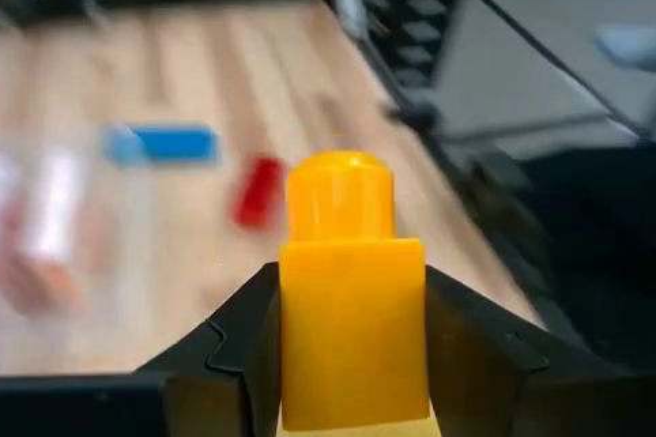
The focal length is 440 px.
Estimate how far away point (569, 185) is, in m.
0.674
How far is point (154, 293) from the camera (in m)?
0.318
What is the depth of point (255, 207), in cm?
34.9
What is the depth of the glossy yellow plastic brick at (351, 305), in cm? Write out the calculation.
True size ≈ 5.8 cm
Edge pixels: (348, 151), (355, 424)
Apparent size = sqrt((355 - 348)^2 + (424 - 151)^2) = 273 px
Distance = focal length * true size / apparent size = 440 * 5.8 / 273 = 9.3 cm
